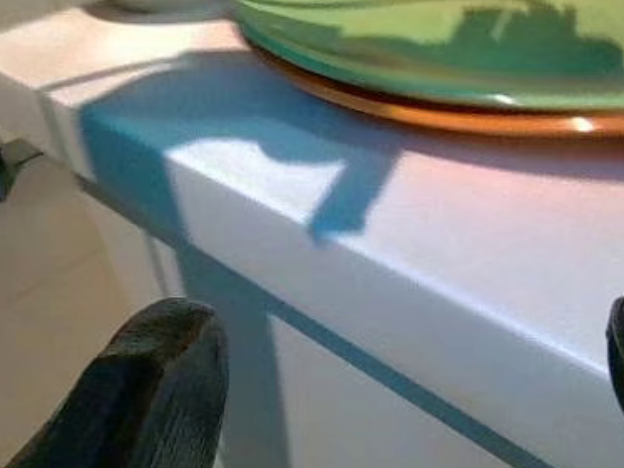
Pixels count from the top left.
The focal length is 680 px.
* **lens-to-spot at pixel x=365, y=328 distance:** 0.178 m.
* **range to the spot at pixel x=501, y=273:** 0.142 m.
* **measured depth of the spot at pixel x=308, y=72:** 0.215 m.
